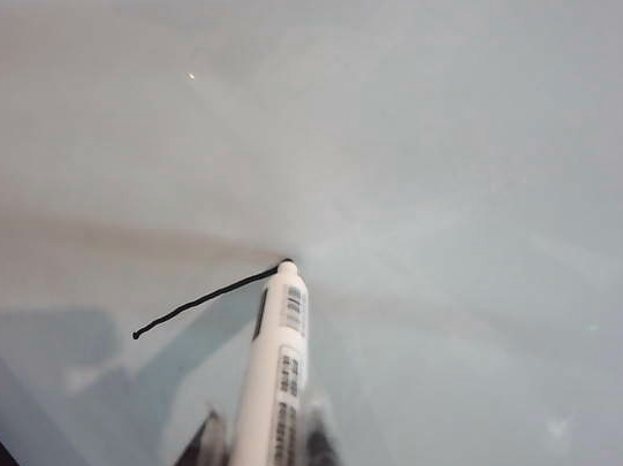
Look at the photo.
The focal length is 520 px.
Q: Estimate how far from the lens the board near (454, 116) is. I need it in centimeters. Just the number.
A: 16.1
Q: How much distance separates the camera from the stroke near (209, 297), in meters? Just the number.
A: 0.229
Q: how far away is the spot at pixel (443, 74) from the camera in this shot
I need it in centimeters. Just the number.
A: 15.8
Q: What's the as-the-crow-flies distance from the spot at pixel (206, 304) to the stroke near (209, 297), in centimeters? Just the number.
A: 0.4
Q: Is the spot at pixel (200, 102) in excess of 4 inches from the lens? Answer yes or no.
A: yes
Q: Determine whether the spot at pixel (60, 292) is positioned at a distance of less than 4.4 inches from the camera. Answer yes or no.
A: no
